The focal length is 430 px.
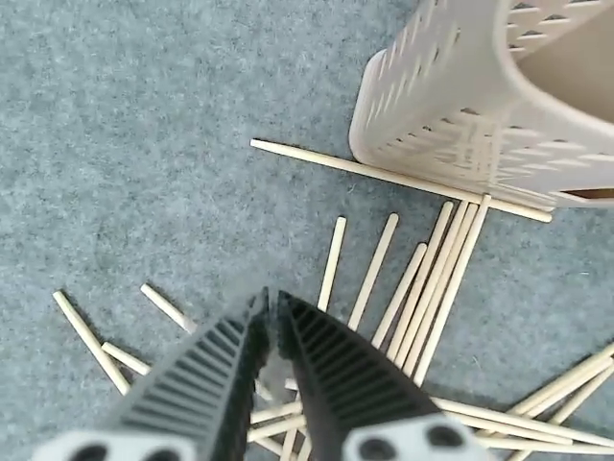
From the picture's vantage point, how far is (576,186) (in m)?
0.192

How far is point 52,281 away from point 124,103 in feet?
0.353

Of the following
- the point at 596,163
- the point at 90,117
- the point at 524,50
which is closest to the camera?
the point at 596,163

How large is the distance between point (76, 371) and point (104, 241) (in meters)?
0.076

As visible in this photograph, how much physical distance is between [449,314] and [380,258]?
0.059 meters

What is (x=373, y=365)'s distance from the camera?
0.318ft

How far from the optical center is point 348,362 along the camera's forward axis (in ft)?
0.322

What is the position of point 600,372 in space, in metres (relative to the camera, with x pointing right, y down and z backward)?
(0.195, 0.093, -0.287)

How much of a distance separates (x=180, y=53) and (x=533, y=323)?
27.3cm

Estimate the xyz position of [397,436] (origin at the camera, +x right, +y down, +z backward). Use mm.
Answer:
(15, 34, -73)

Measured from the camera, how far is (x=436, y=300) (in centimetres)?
26.6

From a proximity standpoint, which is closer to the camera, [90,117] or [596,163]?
[596,163]

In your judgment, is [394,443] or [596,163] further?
[596,163]

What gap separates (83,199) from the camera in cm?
24.2

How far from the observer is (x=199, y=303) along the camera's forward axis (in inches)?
9.98

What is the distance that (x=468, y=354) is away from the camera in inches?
10.89

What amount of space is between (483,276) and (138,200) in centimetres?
21.5

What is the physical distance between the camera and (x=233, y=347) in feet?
0.340

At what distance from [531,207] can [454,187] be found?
0.052 metres

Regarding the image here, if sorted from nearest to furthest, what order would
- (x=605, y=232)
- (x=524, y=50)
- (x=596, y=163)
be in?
1. (x=596, y=163)
2. (x=524, y=50)
3. (x=605, y=232)

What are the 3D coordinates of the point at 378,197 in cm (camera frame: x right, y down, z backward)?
(4.4, -2.1, -26.5)

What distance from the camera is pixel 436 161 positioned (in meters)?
0.212

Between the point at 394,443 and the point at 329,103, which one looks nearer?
the point at 394,443
